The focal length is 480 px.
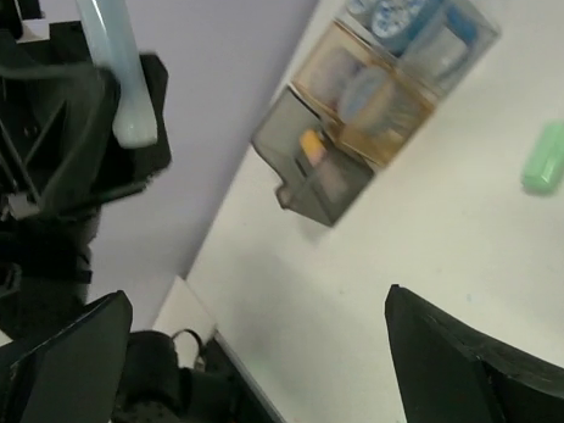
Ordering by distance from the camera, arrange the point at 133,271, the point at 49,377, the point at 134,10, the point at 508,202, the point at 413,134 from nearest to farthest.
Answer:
the point at 49,377 → the point at 508,202 → the point at 413,134 → the point at 134,10 → the point at 133,271

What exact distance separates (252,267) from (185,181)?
0.211 metres

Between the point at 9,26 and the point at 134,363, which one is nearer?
the point at 9,26

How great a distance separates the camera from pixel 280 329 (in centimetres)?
49.9

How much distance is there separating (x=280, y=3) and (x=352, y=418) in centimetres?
59.5

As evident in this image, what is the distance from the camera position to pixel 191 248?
76.3 centimetres

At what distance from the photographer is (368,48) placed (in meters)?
0.484

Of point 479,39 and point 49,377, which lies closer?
point 49,377

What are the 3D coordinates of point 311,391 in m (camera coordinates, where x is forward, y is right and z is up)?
(0.426, 0.026, -0.163)

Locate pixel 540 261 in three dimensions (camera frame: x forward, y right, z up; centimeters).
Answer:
(30.9, 16.6, -3.2)

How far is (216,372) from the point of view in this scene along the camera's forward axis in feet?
1.819

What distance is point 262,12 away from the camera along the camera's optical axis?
0.722 metres

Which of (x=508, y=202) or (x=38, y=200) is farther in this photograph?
(x=508, y=202)

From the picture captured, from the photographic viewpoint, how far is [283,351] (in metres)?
0.481

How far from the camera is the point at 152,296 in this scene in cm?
75.5

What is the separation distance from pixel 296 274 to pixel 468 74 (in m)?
0.253

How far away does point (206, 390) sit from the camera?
47.3cm

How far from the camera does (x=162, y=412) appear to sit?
0.428 meters

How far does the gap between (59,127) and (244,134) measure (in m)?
0.548

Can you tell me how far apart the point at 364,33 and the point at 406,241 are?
0.221 meters

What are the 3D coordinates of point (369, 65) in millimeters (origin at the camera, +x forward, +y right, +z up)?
(468, 84, 139)

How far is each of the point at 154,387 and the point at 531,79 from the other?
0.402m

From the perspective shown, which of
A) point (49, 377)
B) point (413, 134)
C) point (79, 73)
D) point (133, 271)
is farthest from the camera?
point (133, 271)
